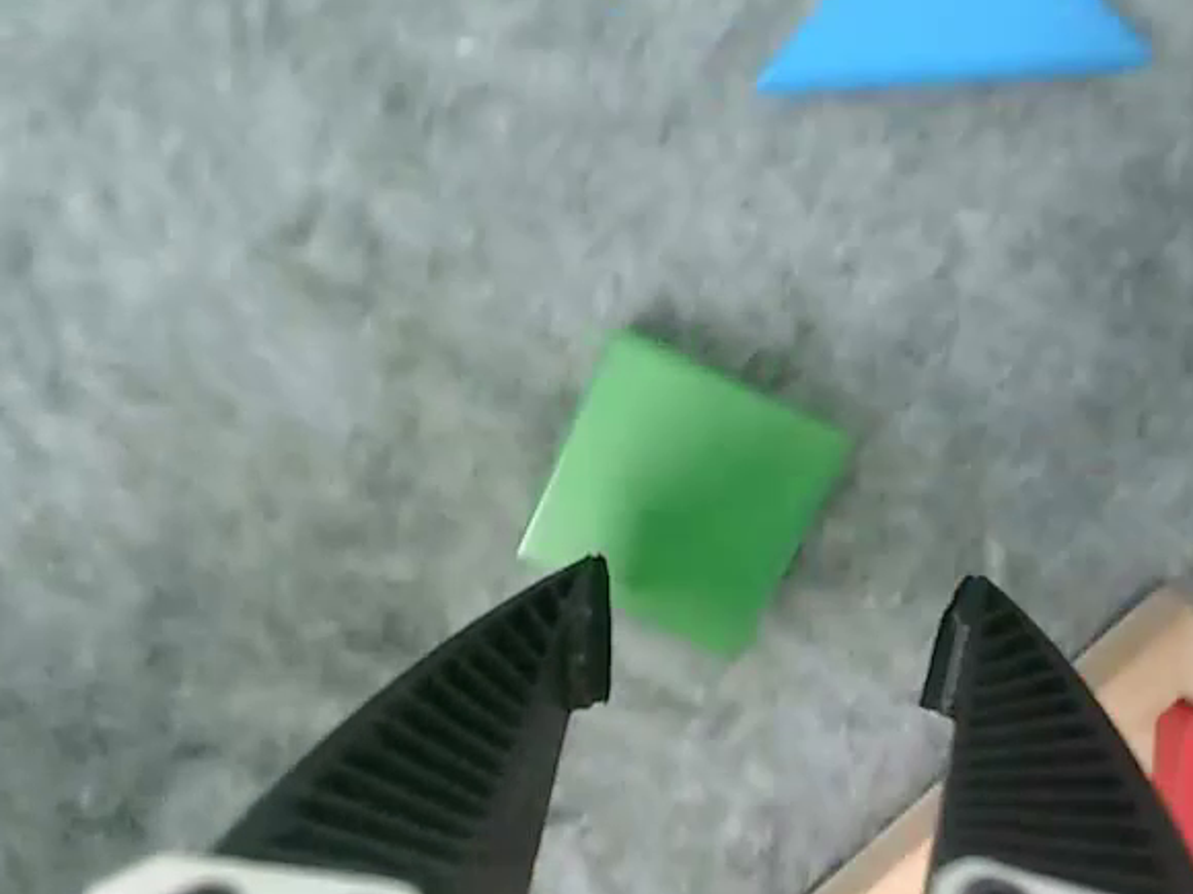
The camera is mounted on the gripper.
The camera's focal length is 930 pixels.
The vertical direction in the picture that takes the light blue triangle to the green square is down.
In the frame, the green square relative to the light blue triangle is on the left.
